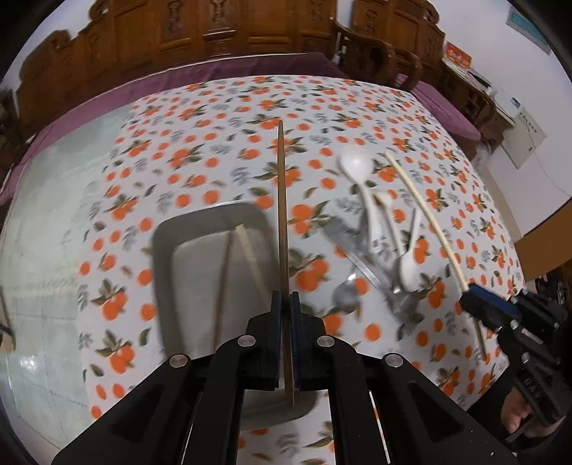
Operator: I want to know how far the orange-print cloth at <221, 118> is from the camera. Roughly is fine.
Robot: Looks like 353 mm.
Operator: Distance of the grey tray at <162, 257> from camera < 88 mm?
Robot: no
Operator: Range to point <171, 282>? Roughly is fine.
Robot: Approximately 217 mm.
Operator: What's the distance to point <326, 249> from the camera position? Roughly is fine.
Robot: 262 mm, roughly.
